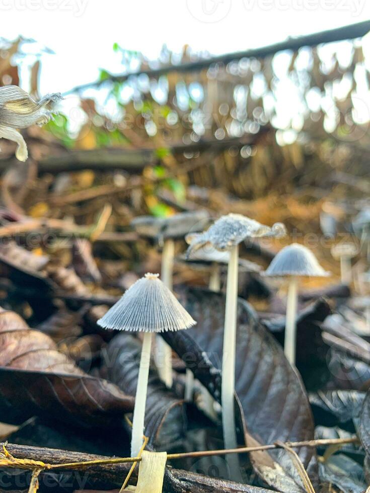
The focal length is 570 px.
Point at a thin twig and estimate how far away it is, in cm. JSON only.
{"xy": [214, 452], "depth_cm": 13.5}
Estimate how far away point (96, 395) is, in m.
0.141
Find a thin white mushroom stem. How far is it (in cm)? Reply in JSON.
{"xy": [231, 361], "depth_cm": 15.2}
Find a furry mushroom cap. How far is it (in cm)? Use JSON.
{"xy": [232, 233], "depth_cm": 15.8}
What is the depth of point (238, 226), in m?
0.160
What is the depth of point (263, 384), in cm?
16.2
